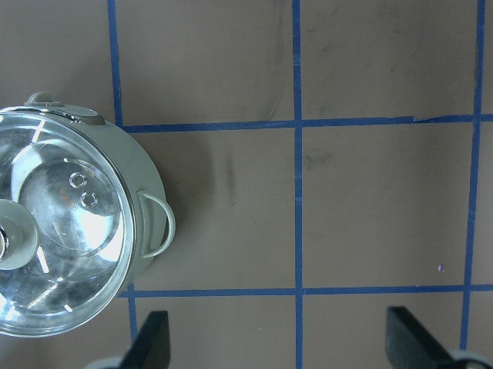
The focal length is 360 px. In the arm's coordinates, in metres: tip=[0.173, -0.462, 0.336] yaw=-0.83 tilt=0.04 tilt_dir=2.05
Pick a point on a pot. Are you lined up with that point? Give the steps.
Pot: at (149, 193)
Going straight down, the gripper lands at: (267, 206)
Offset right in the image ≈ -0.128 m
Offset up in the image ≈ 0.033 m
Image right, in the arm's axes = (cos(yaw), sin(yaw)) = (cos(-0.83), sin(-0.83)) = (0.675, -0.738)
Image up, in the arm's axes = (-sin(yaw), cos(yaw)) = (0.738, 0.675)
Move = offset right · image right + offset up · image up = -0.128 · (0.675, -0.738) + 0.033 · (0.738, 0.675) = (-0.062, 0.117) m
Target = tip + move = (0.173, -0.462) + (-0.062, 0.117) = (0.111, -0.345) m
Distance to move = √((-0.062)² + 0.117²) = 0.132 m
Lined up (within 0.02 m)? 0.132 ≥ 0.02, so no
